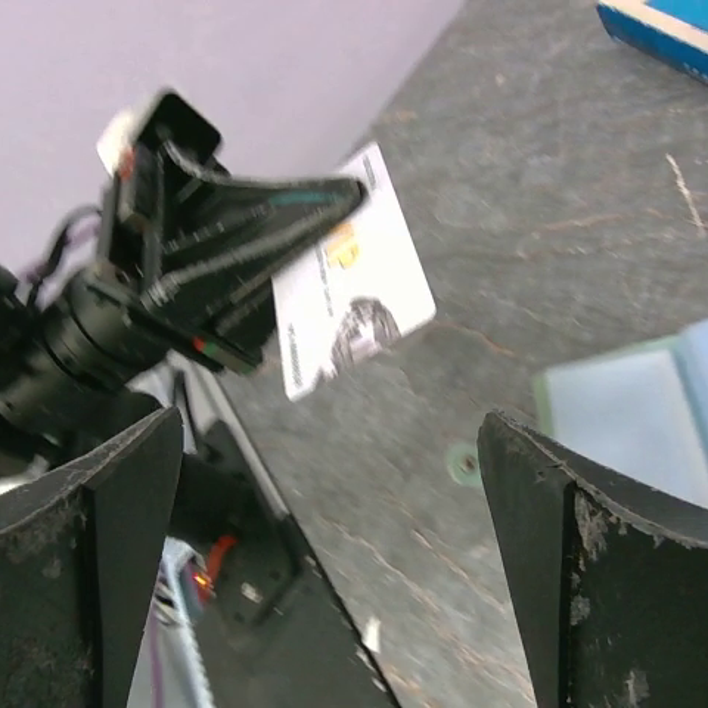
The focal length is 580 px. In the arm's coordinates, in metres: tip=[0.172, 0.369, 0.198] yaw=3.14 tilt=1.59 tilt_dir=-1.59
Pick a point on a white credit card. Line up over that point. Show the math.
White credit card: at (356, 280)
Spot straight below the gripper: (595, 596)
Offset right in the image ≈ 0.009 m, ignoring height (the point only appears left of the landing spot because of the viewpoint)
Offset up in the image ≈ 0.050 m
Image right, in the arm's axes = (cos(yaw), sin(yaw)) = (cos(3.14), sin(3.14)) = (-1.000, 0.002)
Image up, in the arm's axes = (-sin(yaw), cos(yaw)) = (-0.002, -1.000)
Move = offset right × image right + offset up × image up = 0.009 × (-1.000, 0.002) + 0.050 × (-0.002, -1.000) = (-0.009, -0.050) m
New position = tip + move = (0.172, 0.369) + (-0.009, -0.050) = (0.163, 0.319) m
Distance to move = √((-0.009)² + (-0.050)²) = 0.051 m
Lined up before moving (within 0.02 m)? 0.051 ≥ 0.02, so no
